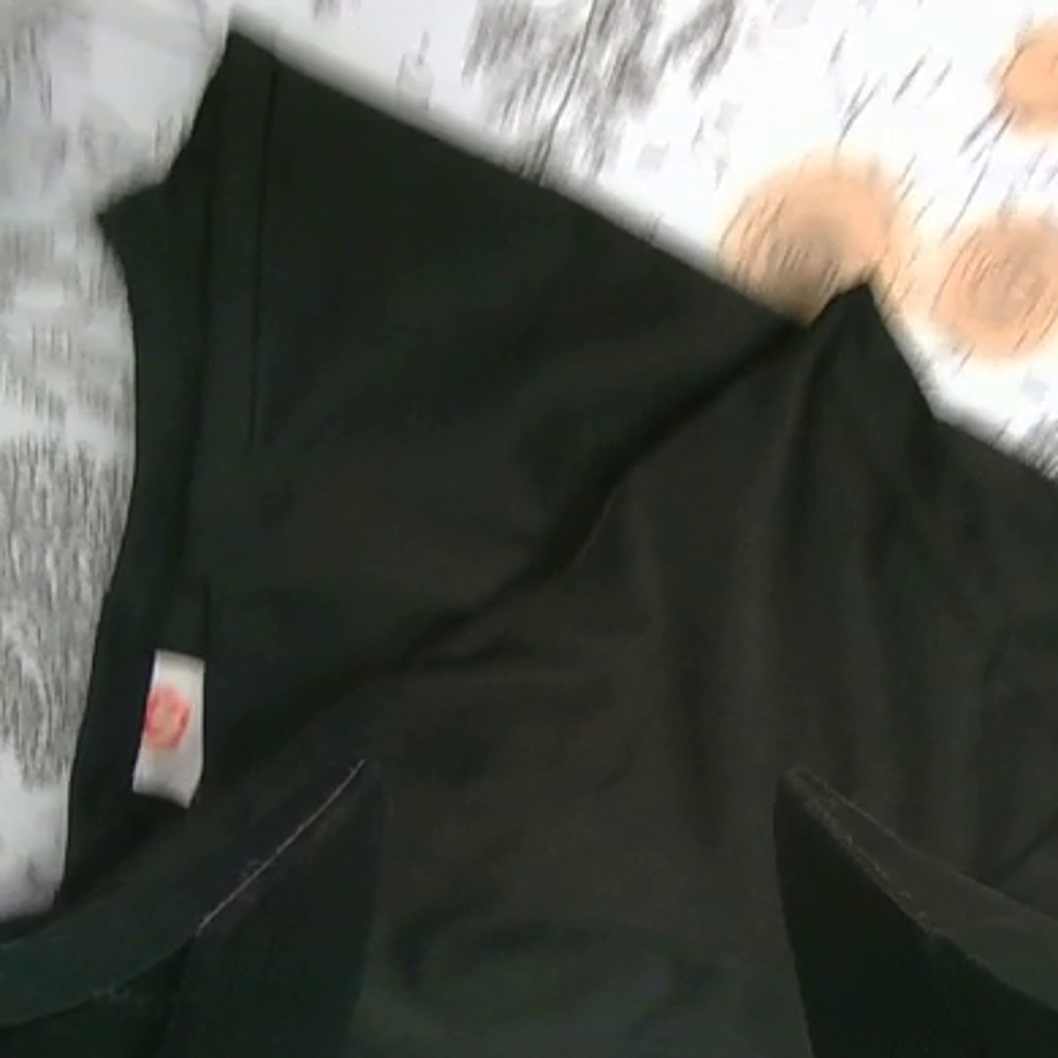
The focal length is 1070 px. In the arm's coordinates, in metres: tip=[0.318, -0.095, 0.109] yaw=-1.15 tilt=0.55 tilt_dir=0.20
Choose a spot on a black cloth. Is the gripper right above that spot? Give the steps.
Black cloth: pixel (622, 543)
Going straight down, the gripper lands at: (525, 617)
Gap right in the picture ≈ 0.020 m
Gap up in the picture ≈ 0.016 m
Picture right, in the arm's axes = (cos(yaw), sin(yaw)) = (cos(-1.15), sin(-1.15)) = (0.408, -0.913)
Picture up, in the arm's axes = (-sin(yaw), cos(yaw)) = (0.913, 0.408)
Move = gap right × picture right + gap up × picture up = 0.020 × (0.408, -0.913) + 0.016 × (0.913, 0.408) = (0.023, -0.012) m
Goal = tip + move = (0.318, -0.095) + (0.023, -0.012) = (0.341, -0.107) m
Length of the move = √(0.023² + (-0.012)²) = 0.026 m
Lined up (within 0.02 m)? 0.026 ≥ 0.02, so no
